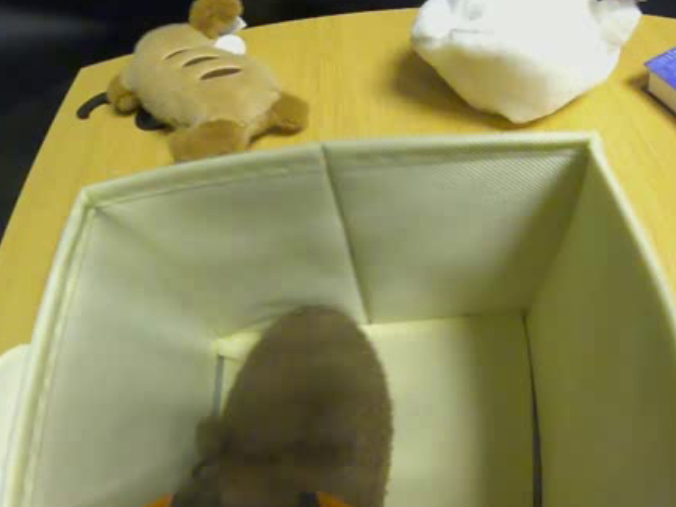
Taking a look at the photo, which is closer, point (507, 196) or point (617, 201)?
point (617, 201)

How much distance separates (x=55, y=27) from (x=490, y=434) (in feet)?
2.319

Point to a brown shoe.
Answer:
[294, 421]

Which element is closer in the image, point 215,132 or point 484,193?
point 484,193

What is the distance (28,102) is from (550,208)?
2.475ft

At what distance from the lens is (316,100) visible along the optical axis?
0.449m

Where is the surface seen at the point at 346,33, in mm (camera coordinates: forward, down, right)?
(512, -273, 19)

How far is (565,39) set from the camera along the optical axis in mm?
320

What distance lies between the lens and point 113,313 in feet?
0.597

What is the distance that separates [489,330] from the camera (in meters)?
0.278

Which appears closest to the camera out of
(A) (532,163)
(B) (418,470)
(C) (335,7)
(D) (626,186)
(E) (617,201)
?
(E) (617,201)

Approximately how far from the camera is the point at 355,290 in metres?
0.254

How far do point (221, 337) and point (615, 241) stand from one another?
206mm

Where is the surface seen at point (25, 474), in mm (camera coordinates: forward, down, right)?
(117, 74, -89)

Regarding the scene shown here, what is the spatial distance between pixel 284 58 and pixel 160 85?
15.1cm

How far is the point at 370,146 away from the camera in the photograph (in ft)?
0.565

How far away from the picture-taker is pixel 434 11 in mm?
353

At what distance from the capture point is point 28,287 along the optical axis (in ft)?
1.241
